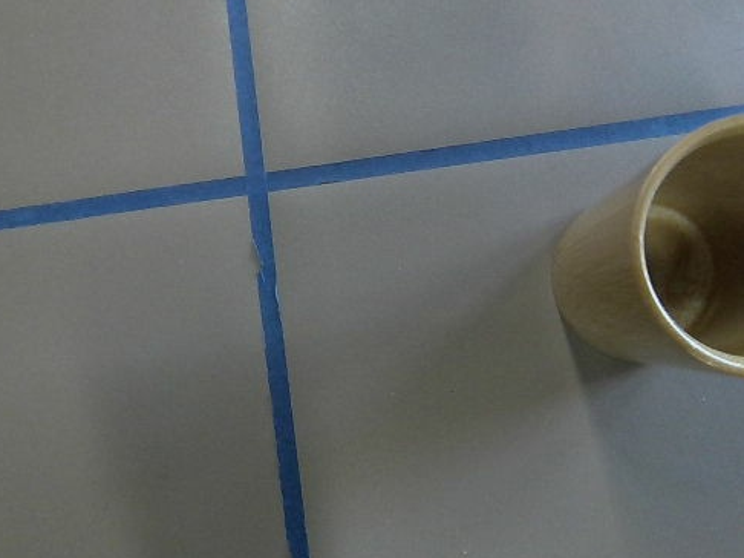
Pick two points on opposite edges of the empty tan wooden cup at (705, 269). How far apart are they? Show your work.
Physical span ~ 7.6 cm
Endpoints: (705, 126), (705, 368)
Span in pixels = 368 - 126 = 242 px
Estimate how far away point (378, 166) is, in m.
0.357
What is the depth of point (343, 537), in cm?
34.4
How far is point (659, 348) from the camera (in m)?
0.239
